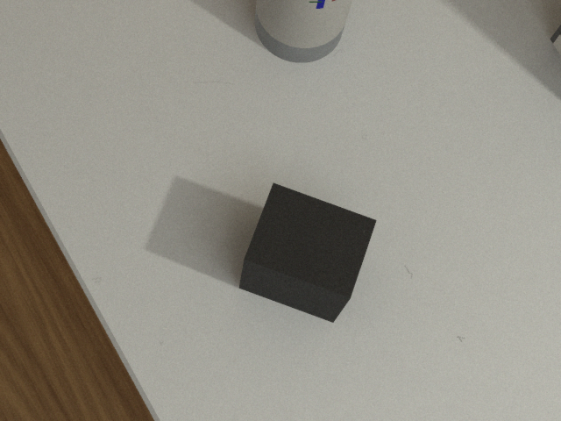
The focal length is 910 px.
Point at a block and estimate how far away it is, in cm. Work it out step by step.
Location: (306, 253)
Edges: (253, 234), (357, 272)
Apparent size = sqrt((357 - 253)^2 + (272 - 234)^2) = 111 px
True size ≈ 4.4 cm
Depth = focal length * true size / apparent size = 910 * 4.4 / 111 = 36.1 cm
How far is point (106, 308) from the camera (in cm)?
39.7
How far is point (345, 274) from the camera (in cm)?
36.1
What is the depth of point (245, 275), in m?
0.38
